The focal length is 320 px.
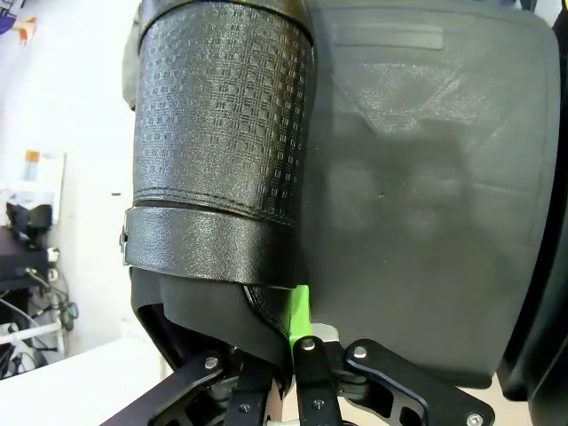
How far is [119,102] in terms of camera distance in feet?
5.31

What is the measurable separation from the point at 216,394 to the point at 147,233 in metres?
0.06

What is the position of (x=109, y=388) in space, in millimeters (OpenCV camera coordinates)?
(-799, 763, 1153)

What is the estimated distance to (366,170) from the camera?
185mm

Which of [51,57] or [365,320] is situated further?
[51,57]

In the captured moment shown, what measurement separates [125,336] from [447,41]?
1943 mm

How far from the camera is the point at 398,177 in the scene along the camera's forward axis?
0.586ft

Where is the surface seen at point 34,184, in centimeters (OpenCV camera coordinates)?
(-176.5, -23.7, 174.9)

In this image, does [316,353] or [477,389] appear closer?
[316,353]

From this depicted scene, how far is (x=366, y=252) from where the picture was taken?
198 millimetres

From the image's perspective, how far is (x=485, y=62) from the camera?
14.1 centimetres

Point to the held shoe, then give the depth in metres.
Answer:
(223,133), 0.095 metres

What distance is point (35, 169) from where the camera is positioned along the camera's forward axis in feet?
6.00

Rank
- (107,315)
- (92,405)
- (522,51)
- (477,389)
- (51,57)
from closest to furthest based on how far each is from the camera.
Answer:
1. (522,51)
2. (477,389)
3. (92,405)
4. (107,315)
5. (51,57)

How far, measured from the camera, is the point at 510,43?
0.428 feet

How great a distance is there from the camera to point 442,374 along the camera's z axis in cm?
19.6

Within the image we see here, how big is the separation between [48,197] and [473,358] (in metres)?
2.48

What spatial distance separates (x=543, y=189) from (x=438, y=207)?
0.07 meters
